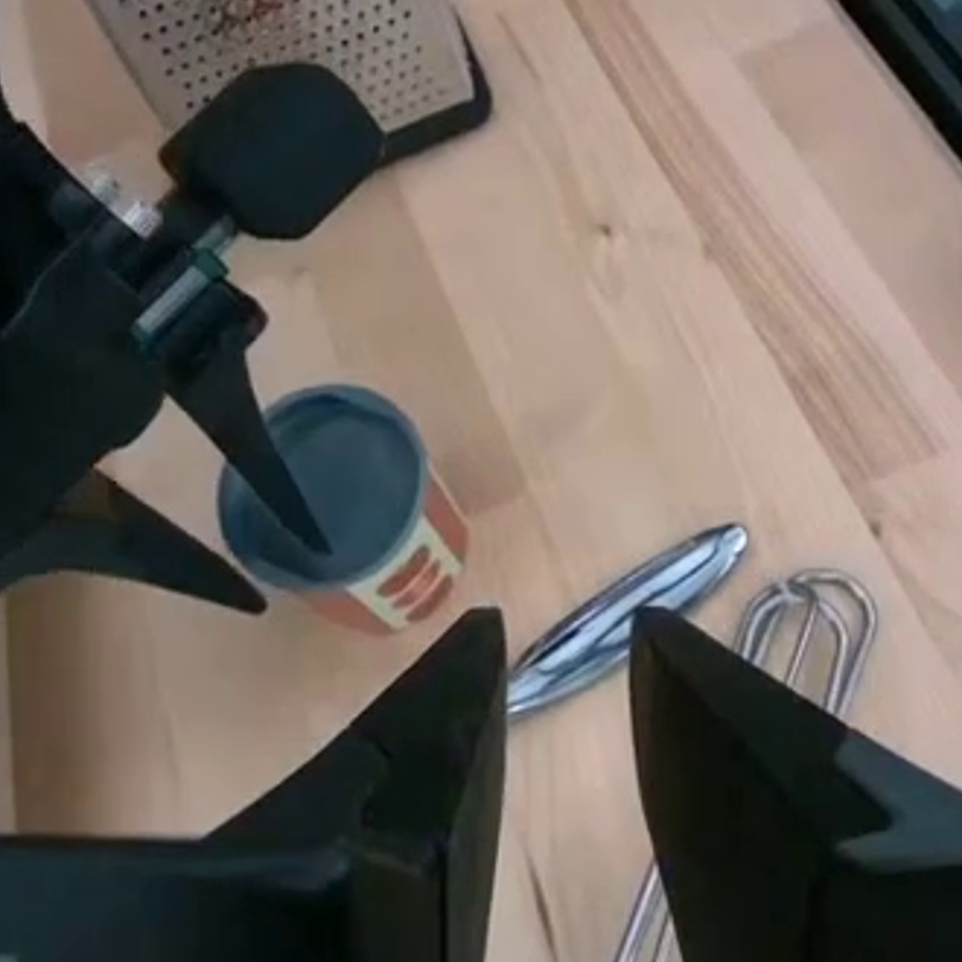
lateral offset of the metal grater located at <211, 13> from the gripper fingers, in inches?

4.0 in left

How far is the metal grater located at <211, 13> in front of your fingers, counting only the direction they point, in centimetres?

25.5 cm

